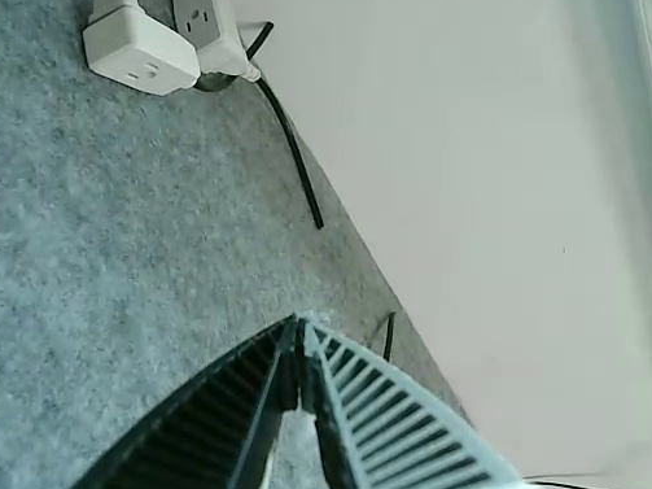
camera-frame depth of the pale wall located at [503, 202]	47.6 centimetres
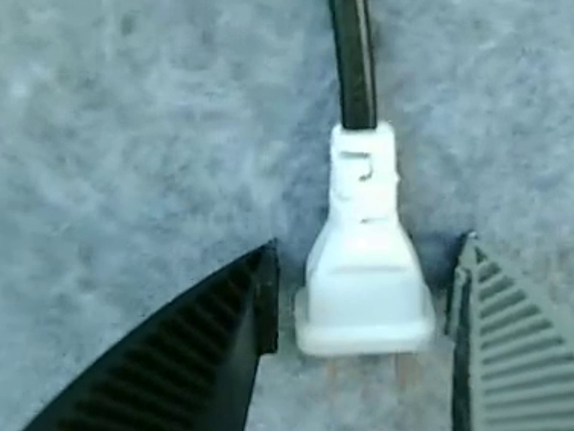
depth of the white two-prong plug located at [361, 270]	10.9 centimetres
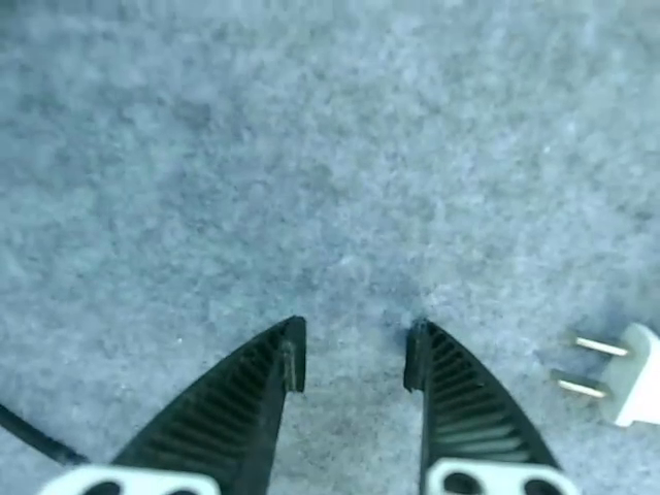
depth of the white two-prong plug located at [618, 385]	11.4 centimetres
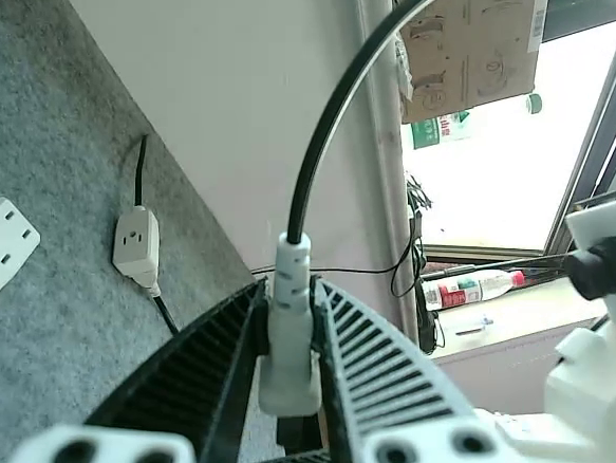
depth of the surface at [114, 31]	42.7 centimetres
